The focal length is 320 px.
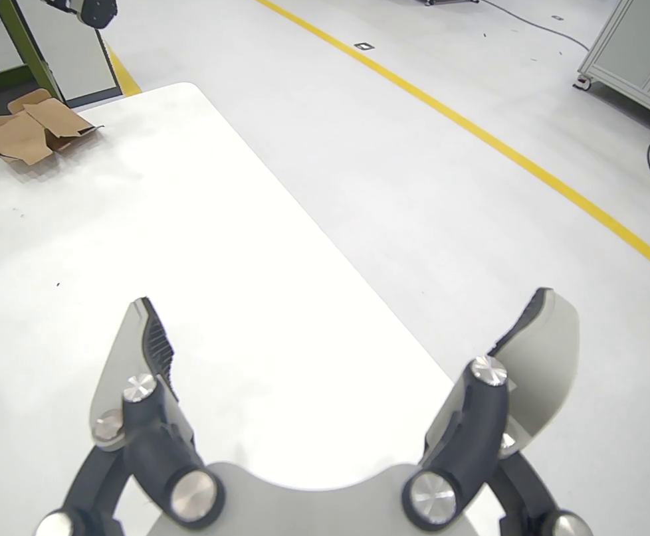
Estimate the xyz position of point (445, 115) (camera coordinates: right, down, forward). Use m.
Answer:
(0.694, -0.889, 1.820)

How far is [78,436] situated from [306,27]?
8.986 ft

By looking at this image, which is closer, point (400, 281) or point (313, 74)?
point (400, 281)

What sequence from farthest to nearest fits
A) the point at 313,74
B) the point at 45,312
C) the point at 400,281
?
the point at 313,74 > the point at 400,281 > the point at 45,312

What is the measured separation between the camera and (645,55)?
6.413ft

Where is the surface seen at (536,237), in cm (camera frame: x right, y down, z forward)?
(91.7, -13.6, 133.8)

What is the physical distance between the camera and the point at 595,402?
0.939 meters

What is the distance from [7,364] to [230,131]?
1.464ft

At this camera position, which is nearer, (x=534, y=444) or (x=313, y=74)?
(x=534, y=444)

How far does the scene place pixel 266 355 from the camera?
34.2cm

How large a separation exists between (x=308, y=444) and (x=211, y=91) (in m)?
1.875

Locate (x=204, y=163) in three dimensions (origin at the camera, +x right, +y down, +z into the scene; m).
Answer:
(-0.192, -0.166, 0.501)

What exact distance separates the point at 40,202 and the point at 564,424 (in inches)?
52.91

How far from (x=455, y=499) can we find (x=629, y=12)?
326.6 centimetres

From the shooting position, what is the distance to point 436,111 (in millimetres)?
1834

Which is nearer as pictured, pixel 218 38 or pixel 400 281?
pixel 400 281

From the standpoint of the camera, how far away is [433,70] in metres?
2.137

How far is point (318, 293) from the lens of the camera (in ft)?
1.272

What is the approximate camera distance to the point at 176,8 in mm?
2171

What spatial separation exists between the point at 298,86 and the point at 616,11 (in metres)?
2.281

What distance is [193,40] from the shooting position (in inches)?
76.79

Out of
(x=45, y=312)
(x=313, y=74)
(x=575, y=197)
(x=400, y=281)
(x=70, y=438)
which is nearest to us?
(x=70, y=438)

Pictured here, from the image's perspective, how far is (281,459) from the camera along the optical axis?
0.944 ft
